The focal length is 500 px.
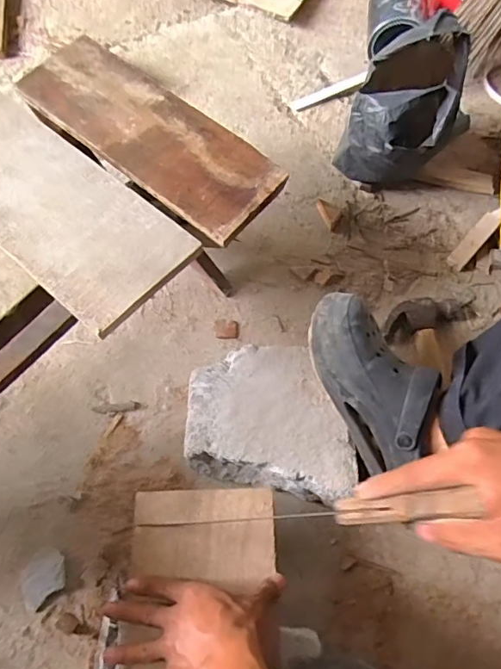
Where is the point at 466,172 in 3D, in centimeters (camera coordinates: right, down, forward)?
(36.0, -26.9, 82.9)

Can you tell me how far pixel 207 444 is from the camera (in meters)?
0.586

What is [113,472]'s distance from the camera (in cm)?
64.2

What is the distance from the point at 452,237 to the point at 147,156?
486mm

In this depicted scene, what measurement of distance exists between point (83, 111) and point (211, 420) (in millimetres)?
403

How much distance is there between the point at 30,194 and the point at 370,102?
46.7 cm

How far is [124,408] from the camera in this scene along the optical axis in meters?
0.674

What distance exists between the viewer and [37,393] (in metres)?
0.685

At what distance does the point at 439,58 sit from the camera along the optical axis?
0.721m

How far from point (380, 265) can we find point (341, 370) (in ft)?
0.910

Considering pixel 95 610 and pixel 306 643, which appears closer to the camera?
pixel 306 643

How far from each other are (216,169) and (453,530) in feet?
1.456

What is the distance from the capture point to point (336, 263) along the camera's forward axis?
0.769 metres

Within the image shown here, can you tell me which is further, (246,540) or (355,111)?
(355,111)

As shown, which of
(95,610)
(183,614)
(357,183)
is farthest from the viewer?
(357,183)

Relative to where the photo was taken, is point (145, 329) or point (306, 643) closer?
point (306, 643)

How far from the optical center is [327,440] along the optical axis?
58.7 centimetres

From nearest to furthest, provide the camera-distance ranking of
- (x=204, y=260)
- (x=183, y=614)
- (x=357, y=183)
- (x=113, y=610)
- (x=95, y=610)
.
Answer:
(x=183, y=614)
(x=113, y=610)
(x=95, y=610)
(x=204, y=260)
(x=357, y=183)

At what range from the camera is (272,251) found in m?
0.780

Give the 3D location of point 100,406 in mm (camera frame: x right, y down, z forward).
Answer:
(-199, 96, 670)

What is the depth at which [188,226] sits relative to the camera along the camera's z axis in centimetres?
56.8

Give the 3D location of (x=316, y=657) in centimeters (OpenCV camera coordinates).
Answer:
(6.6, 32.1, 49.5)

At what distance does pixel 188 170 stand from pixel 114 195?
0.290 ft
